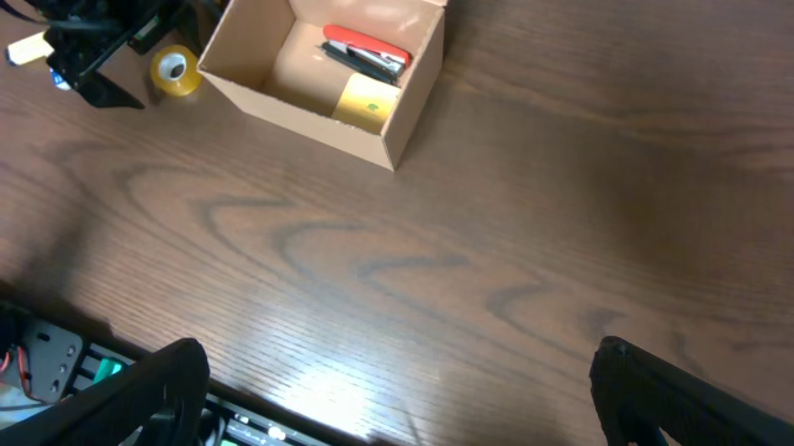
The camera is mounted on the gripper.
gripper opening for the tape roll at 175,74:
59 mm
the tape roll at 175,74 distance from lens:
470 mm
